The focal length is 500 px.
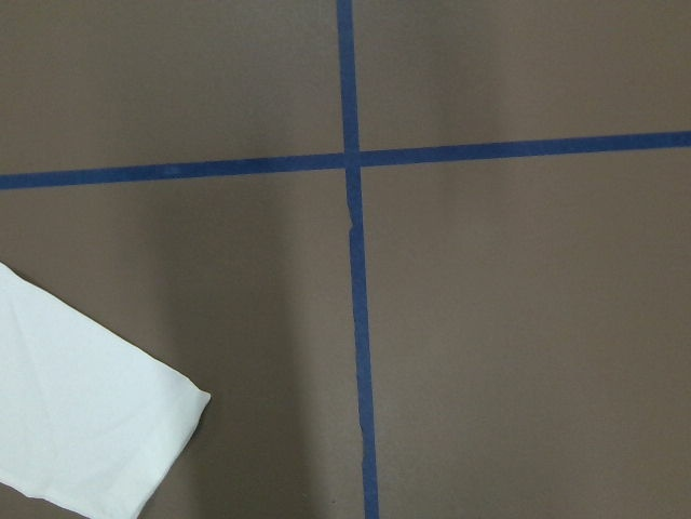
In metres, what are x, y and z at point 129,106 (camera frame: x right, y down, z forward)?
(-0.144, -0.100, 0.331)

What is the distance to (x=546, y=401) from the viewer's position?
33.6 cm

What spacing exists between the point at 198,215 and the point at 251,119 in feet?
0.240

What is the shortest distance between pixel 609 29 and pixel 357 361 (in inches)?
10.58

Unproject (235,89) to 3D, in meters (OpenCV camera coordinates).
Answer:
(-0.073, -0.111, 0.328)

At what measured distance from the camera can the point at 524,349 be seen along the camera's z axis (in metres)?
0.335

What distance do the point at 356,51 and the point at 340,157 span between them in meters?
0.068

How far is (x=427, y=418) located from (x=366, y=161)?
0.585 ft

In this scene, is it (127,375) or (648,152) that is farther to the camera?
(127,375)

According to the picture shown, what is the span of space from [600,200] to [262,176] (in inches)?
8.73

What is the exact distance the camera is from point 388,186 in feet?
1.080

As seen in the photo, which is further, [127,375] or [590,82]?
[127,375]

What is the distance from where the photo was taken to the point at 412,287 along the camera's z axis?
0.334 metres

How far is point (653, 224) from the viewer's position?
0.325m

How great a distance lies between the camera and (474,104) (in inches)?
12.71

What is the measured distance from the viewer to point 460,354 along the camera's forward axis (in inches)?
13.24

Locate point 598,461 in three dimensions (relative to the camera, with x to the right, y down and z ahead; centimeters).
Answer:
(17.1, 13.8, 33.8)

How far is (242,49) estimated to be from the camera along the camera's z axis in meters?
0.325

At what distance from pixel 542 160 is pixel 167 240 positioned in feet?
0.832

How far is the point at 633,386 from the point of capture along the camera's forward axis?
334 mm
